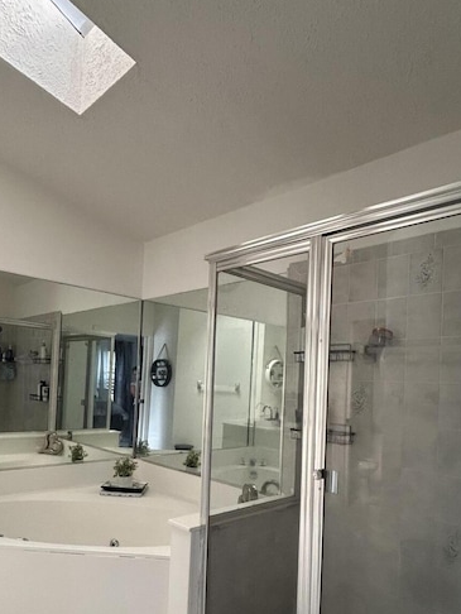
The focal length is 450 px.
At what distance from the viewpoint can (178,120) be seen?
7.24 feet

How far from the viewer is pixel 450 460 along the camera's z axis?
177 centimetres

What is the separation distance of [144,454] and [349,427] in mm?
1874

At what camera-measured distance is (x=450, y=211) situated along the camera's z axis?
1459 millimetres

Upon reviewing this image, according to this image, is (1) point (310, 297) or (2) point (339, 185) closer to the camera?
(1) point (310, 297)

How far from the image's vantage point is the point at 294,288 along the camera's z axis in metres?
1.88

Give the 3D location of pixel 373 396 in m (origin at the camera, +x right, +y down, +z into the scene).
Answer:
(0.60, 0.39, 1.90)

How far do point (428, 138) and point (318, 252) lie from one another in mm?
793

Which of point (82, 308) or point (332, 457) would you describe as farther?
point (82, 308)

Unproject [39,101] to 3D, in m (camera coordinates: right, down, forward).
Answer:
(-0.91, -0.93, 2.22)

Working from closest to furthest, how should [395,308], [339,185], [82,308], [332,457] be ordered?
[332,457]
[395,308]
[339,185]
[82,308]

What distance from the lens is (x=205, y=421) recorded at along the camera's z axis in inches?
77.3

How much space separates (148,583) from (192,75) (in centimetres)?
217

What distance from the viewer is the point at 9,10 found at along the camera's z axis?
203 cm

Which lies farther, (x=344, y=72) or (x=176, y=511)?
(x=176, y=511)

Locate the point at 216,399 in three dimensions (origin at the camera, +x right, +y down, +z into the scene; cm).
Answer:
(-7, 46, 209)

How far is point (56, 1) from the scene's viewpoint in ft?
6.98

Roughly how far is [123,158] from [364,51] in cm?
132

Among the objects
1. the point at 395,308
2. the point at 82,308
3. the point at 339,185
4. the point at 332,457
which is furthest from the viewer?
the point at 82,308

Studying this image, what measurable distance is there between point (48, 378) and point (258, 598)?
195 cm

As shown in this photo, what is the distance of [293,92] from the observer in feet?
6.35

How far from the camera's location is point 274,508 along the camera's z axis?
1.89 m

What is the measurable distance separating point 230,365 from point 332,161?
108 cm
